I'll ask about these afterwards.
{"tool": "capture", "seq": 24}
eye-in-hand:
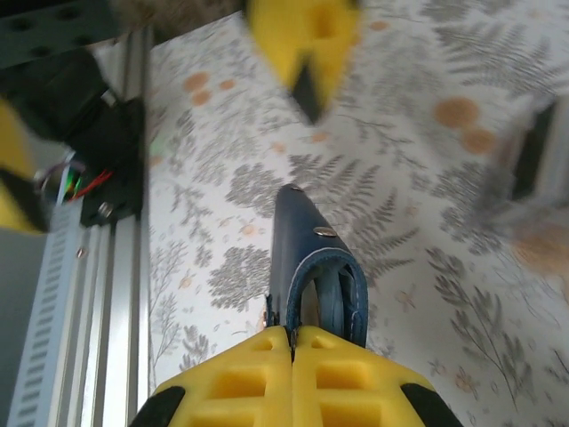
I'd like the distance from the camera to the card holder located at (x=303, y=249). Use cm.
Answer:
9.7 cm
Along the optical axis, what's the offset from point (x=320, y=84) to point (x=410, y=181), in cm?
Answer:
18.7 cm
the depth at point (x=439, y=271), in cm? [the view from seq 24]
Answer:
25.3 cm
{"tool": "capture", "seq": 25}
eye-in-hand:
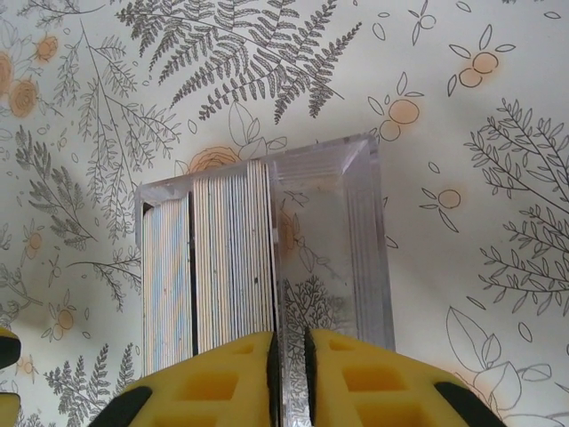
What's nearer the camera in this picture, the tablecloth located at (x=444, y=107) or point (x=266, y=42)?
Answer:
The tablecloth located at (x=444, y=107)
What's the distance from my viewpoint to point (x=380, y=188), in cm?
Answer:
15.3 cm
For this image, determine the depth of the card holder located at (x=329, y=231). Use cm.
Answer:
16.0 cm
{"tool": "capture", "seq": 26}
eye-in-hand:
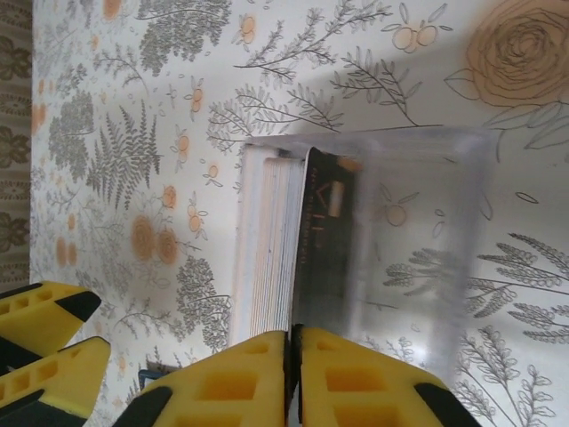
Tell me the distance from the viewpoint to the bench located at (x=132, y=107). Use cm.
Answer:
31.1 cm
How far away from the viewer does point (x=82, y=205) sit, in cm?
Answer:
39.4 cm
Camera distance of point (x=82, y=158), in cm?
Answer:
39.2 cm
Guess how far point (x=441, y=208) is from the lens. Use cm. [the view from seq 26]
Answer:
14.1 cm
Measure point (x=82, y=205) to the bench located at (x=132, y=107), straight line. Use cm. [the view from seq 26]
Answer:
15.3 cm
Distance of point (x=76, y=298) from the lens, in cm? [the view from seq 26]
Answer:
23.2 cm
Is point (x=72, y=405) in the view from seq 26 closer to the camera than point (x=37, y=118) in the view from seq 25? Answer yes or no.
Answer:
Yes
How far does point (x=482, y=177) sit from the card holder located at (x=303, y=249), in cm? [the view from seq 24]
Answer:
24.6 cm
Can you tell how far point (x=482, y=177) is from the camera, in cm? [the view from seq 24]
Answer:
28.3 cm
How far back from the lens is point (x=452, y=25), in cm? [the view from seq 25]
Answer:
15.0 cm
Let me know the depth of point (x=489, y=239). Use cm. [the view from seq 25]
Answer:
13.7 cm
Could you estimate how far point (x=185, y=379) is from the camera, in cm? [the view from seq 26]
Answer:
6.5 cm
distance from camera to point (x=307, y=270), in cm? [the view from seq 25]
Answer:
16.2 cm
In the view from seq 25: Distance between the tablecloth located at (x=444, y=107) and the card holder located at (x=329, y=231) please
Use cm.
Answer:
7.3 cm
